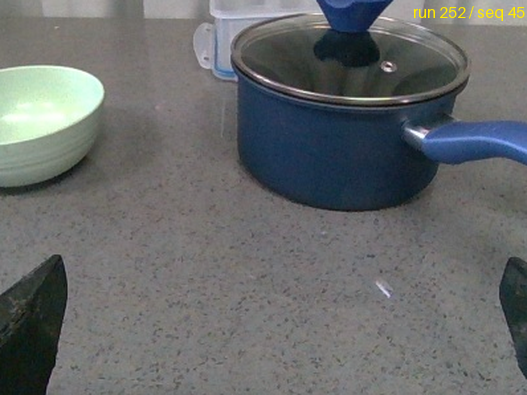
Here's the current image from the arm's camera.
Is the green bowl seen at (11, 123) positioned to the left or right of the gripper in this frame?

left

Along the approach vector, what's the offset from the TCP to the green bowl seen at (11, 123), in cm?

30.9

